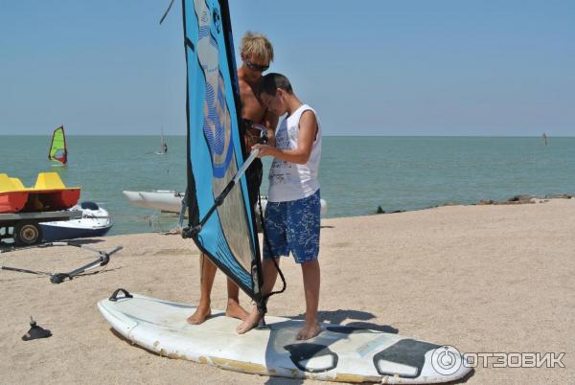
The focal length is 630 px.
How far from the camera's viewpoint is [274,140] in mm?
3988

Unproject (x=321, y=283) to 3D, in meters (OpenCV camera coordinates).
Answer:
(0.33, 0.89, 6.19)

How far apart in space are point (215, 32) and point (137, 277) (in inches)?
150

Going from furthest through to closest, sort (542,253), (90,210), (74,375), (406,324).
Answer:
(90,210) → (542,253) → (406,324) → (74,375)

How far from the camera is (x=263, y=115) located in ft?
13.5

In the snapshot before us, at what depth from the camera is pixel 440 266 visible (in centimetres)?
665

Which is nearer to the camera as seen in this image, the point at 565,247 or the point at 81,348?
the point at 81,348

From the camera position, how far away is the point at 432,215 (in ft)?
43.7

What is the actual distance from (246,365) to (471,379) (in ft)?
4.26

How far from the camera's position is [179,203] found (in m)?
15.8

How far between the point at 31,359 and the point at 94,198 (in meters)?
25.8

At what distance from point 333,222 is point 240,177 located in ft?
31.6

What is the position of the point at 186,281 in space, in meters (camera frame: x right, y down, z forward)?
(-1.03, 0.90, 6.46)

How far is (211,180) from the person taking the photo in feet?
12.0

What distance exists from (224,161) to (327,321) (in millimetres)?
1908

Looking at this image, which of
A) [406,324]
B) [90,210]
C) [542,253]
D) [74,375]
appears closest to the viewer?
[74,375]

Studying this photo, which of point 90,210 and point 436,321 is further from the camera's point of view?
point 90,210

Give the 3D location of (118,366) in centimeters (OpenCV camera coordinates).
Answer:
(-108, 111, 404)

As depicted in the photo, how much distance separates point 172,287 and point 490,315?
2985 mm

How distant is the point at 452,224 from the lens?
35.3ft

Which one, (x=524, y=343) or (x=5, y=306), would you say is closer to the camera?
(x=524, y=343)

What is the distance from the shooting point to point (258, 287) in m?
3.62

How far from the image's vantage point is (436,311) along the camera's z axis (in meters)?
5.00
